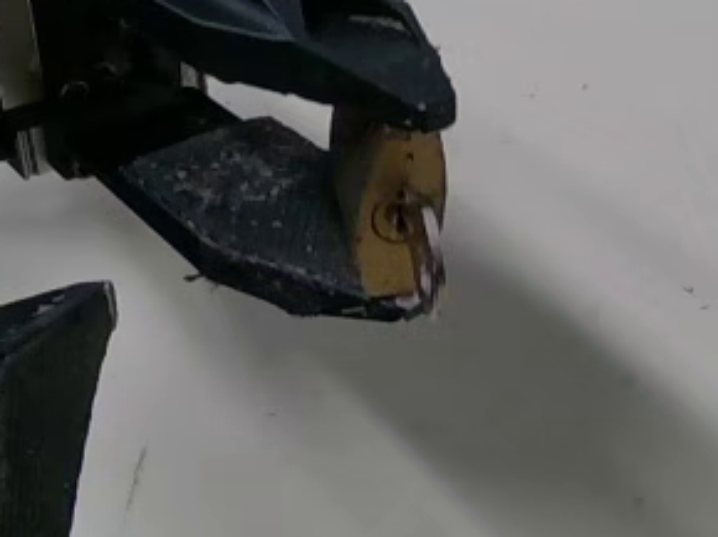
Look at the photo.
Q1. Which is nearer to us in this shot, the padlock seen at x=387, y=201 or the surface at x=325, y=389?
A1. The padlock seen at x=387, y=201 is nearer.

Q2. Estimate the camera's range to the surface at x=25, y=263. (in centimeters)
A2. Depth: 28.4 centimeters.

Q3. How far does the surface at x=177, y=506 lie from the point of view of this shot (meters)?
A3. I'd estimate 0.216 meters.

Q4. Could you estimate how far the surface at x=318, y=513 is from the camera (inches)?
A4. It's 8.0 inches away.

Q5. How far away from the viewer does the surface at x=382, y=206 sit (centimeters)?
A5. About 12.5 centimeters.

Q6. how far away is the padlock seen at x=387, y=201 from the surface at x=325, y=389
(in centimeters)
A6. 10.3 centimeters or so.

